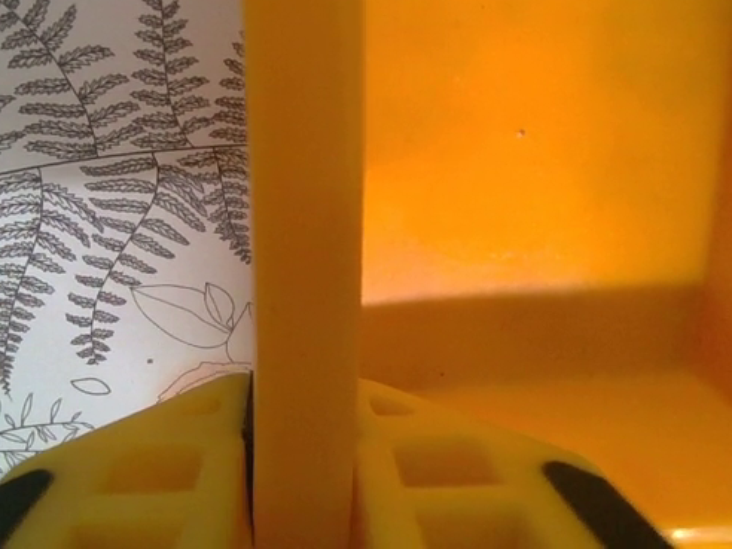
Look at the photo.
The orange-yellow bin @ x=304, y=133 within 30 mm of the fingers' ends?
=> no
